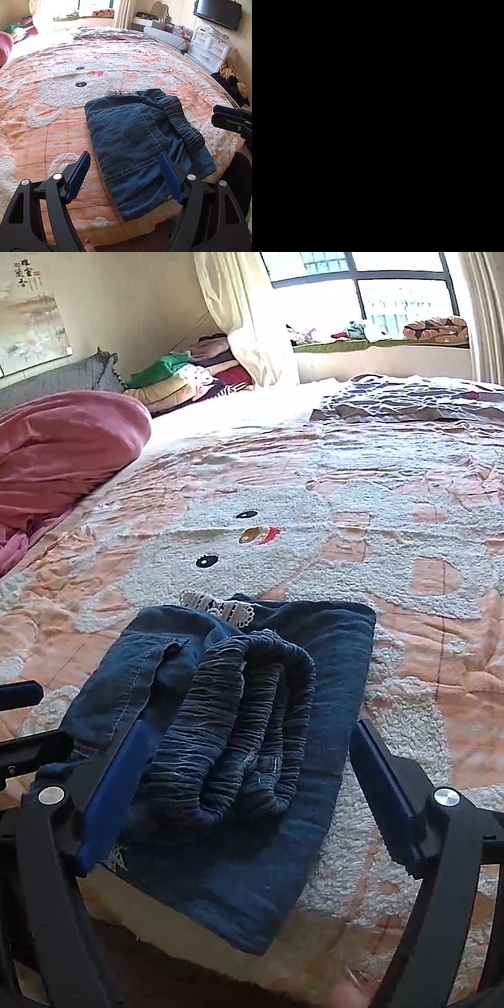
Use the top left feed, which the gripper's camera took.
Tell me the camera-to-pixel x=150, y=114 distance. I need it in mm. 166
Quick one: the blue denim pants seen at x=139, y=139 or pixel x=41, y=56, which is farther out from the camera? pixel x=41, y=56
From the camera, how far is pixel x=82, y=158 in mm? 98
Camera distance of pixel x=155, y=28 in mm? 1538
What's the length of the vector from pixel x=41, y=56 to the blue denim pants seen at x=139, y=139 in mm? 653
